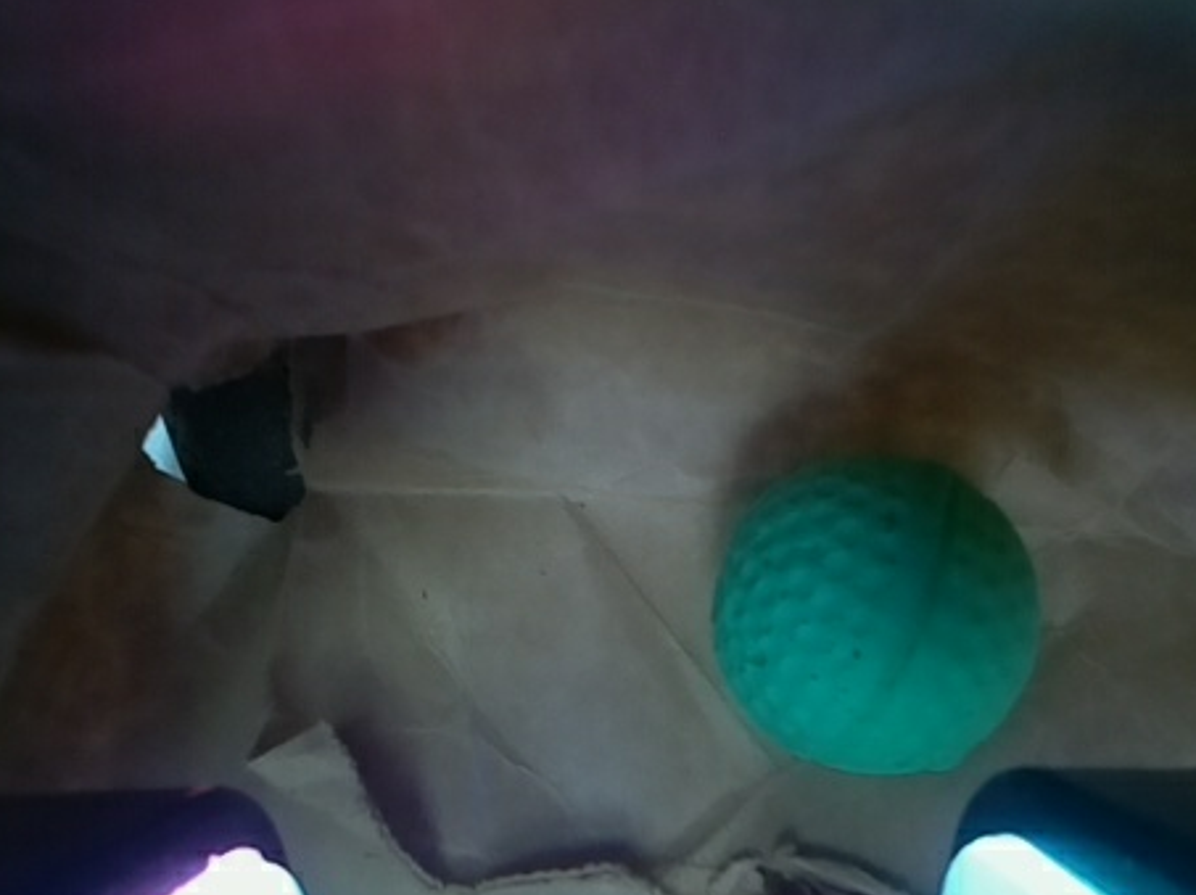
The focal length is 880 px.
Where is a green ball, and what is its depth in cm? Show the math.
Position in the image: (877, 611)
Edges: (714, 616), (1038, 616)
Size in the image = 1038 - 714 = 324 px
Actual size ≈ 3.9 cm
Depth = focal length * actual size / size in the image = 880 * 3.9 / 324 = 10.6 cm
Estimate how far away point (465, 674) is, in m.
0.133
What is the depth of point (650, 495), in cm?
13.7
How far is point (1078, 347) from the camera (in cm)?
10.1
